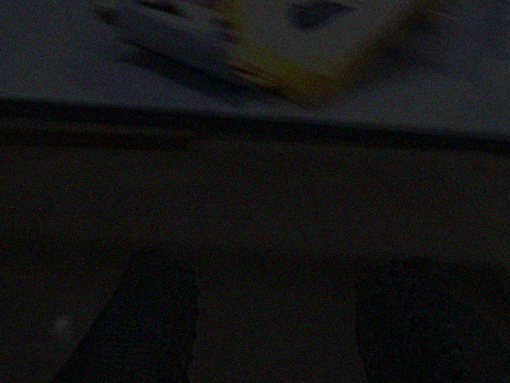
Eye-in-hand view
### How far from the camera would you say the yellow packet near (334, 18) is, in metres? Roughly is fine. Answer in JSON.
{"value_m": 0.46}

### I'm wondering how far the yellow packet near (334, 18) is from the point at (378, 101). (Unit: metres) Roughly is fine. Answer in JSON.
{"value_m": 0.07}

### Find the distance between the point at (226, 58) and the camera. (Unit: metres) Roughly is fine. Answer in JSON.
{"value_m": 0.39}

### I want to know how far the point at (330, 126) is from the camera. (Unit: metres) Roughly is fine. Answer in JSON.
{"value_m": 0.41}

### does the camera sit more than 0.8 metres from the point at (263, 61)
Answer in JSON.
{"value": false}

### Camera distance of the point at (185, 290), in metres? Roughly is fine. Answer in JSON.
{"value_m": 0.09}

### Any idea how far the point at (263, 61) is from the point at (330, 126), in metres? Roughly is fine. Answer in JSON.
{"value_m": 0.06}

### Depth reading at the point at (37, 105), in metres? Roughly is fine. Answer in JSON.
{"value_m": 0.39}

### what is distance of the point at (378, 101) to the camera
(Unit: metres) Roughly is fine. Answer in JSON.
{"value_m": 0.44}

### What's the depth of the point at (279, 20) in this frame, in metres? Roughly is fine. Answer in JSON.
{"value_m": 0.45}

